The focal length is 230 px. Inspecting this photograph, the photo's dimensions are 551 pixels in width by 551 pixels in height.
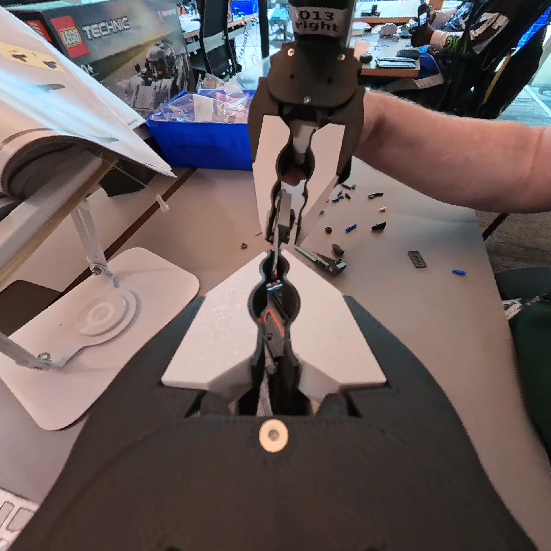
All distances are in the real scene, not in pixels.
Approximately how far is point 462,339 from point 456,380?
5.4 cm

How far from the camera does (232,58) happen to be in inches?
87.77

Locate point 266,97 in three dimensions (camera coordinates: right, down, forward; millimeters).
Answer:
(-7, -149, 194)

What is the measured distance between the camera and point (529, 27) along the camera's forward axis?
3.950 ft

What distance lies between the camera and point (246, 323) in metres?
0.082

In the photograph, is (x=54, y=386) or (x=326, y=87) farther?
(x=54, y=386)

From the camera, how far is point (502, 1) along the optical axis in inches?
44.34

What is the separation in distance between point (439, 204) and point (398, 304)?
253 mm

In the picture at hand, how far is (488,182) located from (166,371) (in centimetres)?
41.1

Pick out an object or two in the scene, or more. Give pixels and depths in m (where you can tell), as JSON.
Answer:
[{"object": "desk", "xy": [208, 208], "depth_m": 0.456}, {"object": "open booklet", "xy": [59, 98]}, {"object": "dark flat plate", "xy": [416, 259], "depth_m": 0.352}, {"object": "white stand", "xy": [98, 325], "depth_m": 0.297}, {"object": "set box", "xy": [119, 50], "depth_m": 0.413}, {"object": "thin grey panel", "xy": [284, 212], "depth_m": 0.172}]

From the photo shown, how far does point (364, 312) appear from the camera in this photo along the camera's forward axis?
0.086 metres

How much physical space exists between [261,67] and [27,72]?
463mm

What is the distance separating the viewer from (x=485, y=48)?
1.262m

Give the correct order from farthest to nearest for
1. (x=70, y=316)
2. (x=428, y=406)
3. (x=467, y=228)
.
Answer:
(x=467, y=228)
(x=70, y=316)
(x=428, y=406)

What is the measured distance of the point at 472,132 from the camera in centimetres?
27.6

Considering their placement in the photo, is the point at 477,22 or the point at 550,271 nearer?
the point at 550,271

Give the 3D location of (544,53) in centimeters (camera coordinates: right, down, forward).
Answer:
(306.7, -253.0, 263.8)

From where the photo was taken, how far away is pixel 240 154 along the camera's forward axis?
50.4 centimetres
